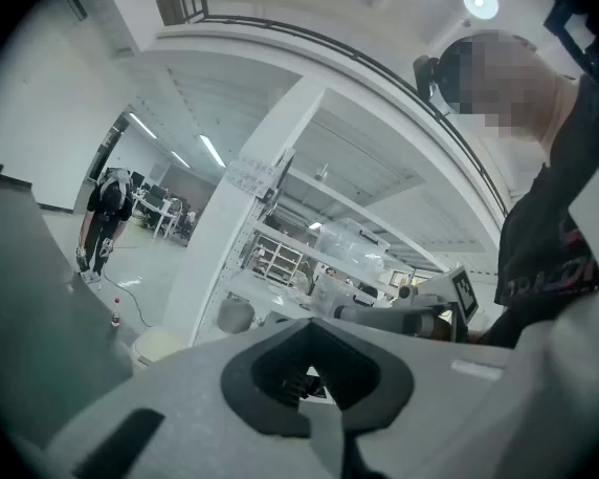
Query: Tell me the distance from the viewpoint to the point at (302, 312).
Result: 1.03 m
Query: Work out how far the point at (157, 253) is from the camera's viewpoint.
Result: 2.89 m
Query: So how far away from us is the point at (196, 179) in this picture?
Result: 4.41 m
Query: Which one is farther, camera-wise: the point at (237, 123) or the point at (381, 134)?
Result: The point at (237, 123)
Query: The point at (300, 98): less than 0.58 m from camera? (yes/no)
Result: No
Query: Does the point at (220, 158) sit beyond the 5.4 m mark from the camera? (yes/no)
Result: No
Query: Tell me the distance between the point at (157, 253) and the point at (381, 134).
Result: 4.46 m
